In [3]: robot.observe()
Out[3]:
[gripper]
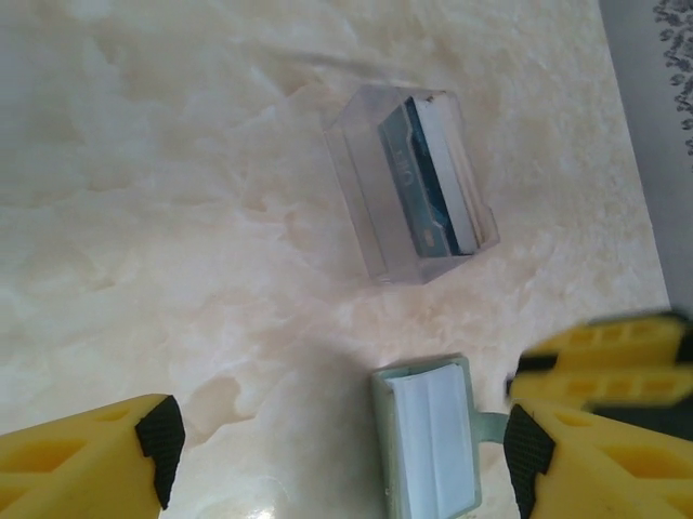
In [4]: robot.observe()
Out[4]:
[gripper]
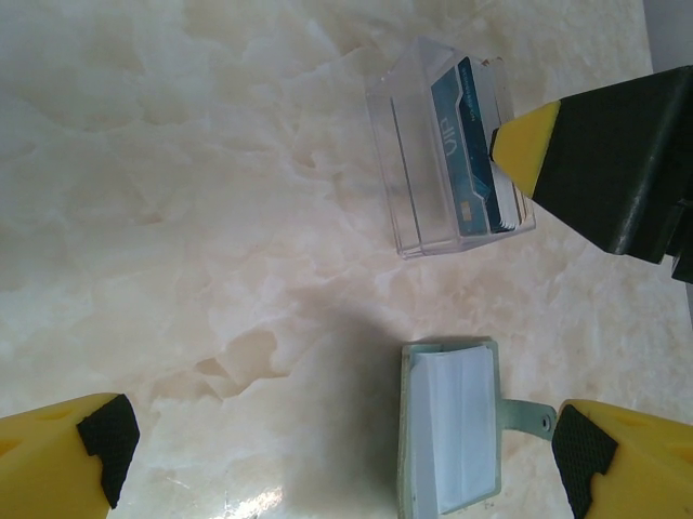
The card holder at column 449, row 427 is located 7.4 inches from the end effector's fingertips.
